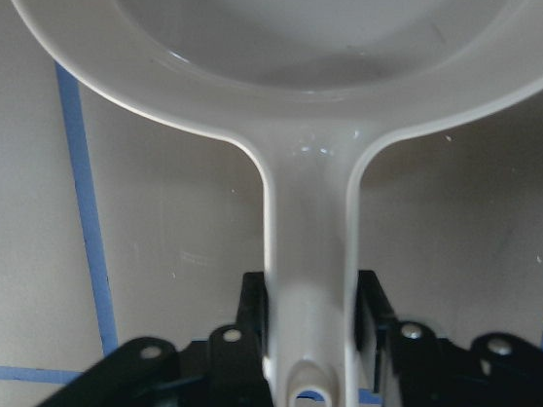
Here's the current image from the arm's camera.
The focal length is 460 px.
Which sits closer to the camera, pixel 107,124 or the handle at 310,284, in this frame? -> handle at 310,284
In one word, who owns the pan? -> Unknown
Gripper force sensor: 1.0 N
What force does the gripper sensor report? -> 1.0 N
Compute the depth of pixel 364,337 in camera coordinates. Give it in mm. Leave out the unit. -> 138
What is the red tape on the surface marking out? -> The tape on the surface is blue, not red, and what it marks out isn't clear.
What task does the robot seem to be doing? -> Holding or moving a pan
